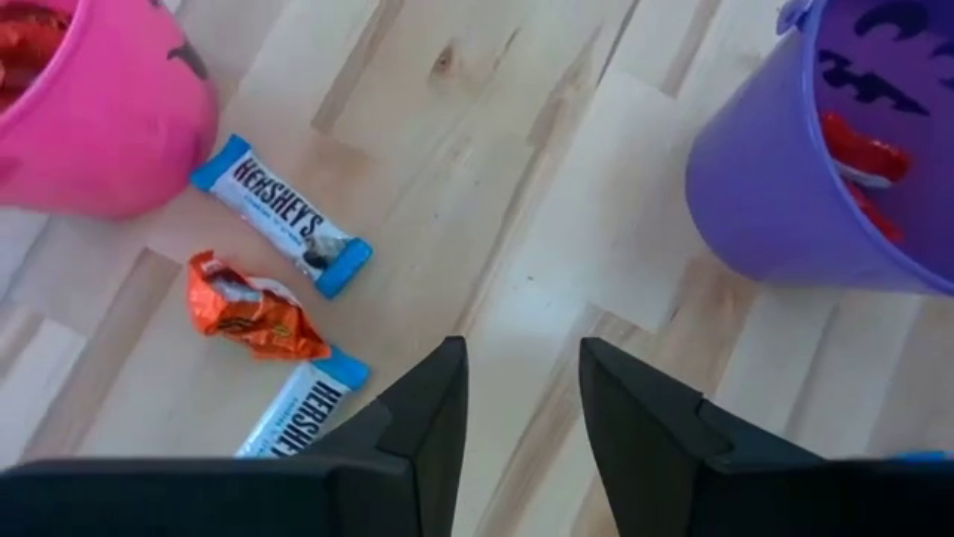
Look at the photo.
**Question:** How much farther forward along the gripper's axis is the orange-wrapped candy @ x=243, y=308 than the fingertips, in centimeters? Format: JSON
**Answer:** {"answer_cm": 10.6}

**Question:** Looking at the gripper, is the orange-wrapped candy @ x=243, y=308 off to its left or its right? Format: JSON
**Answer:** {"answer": "left"}

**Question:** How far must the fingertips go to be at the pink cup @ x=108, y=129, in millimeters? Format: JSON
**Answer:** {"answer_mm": 179}

